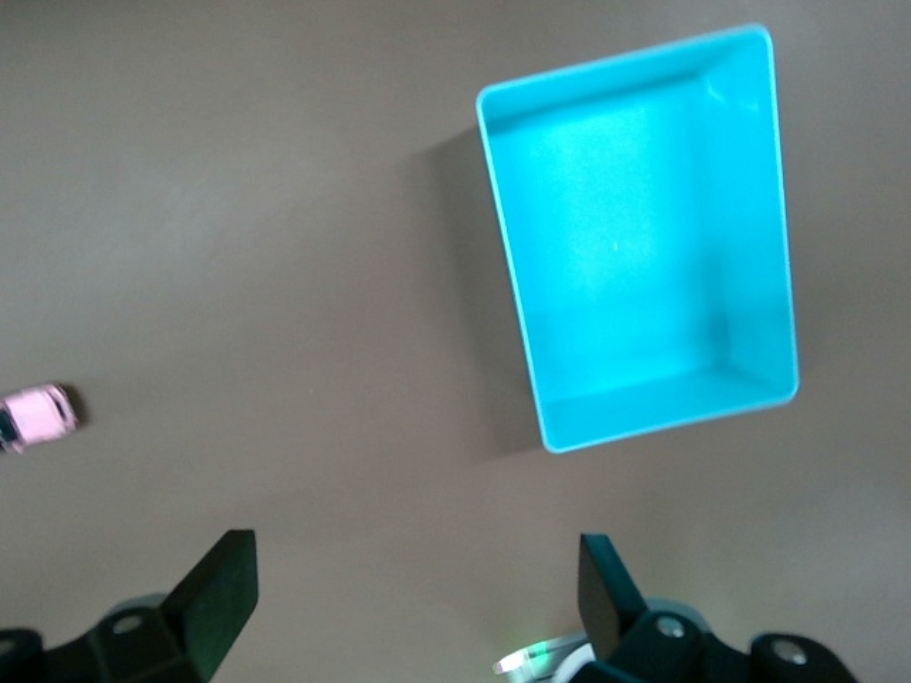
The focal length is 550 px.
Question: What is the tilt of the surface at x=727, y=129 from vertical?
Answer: 2°

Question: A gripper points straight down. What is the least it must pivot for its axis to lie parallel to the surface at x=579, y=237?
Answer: 90°

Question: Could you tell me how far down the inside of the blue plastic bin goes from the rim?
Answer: 4in

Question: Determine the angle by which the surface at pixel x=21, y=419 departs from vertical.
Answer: 87°

